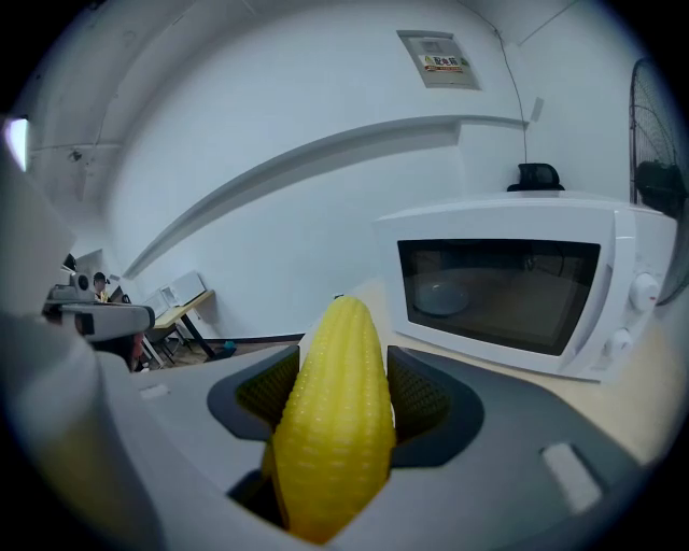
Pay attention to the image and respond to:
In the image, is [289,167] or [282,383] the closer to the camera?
[282,383]

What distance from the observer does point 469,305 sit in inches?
8.06

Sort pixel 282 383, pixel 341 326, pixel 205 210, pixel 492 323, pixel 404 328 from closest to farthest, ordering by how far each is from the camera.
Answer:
pixel 282 383 < pixel 341 326 < pixel 492 323 < pixel 404 328 < pixel 205 210

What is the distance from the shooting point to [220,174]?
0.879m

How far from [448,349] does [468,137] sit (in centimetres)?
125.8

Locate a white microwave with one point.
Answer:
[528,284]

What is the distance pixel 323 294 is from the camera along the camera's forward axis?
129.6cm

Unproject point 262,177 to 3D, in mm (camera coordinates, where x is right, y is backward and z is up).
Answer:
(-603, -1026, 677)

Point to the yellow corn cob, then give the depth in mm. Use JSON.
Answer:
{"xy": [331, 414], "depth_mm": 55}

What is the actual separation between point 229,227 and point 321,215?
804 millimetres

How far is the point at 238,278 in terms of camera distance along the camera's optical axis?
1.330 metres

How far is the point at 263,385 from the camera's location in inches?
2.22

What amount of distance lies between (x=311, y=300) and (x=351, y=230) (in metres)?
0.659

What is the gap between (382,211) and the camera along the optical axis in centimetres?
104.6

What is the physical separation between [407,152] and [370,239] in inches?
25.42

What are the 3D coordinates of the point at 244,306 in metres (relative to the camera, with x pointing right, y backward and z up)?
(-0.976, -1.431, -0.364)

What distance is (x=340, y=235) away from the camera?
1127mm

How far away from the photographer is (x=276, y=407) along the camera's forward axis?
6.2 cm

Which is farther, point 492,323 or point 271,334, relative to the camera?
point 271,334
